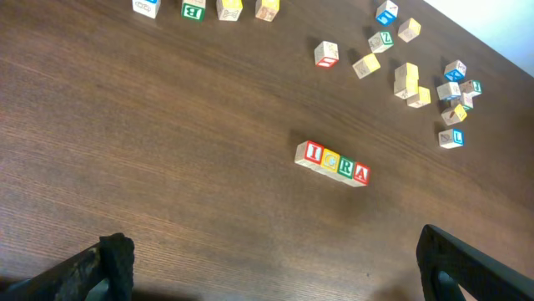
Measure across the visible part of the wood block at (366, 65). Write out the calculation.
Real span ≈ 4.0 cm
Endpoints: (356, 71), (376, 60)
Span in pixels = √((376 - 356)² + (71 - 60)²) = 23 px
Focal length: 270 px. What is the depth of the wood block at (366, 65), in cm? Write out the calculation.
Distance = focal length × real span / span in pixels = 270 × 4.0 / 23 = 47.0 cm
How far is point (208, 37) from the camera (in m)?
0.41
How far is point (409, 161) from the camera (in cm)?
52.2
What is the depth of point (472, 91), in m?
0.62
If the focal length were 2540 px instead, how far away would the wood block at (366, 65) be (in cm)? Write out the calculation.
Distance = focal length × real span / span in pixels = 2540 × 4.0 / 23 = 441.7 cm
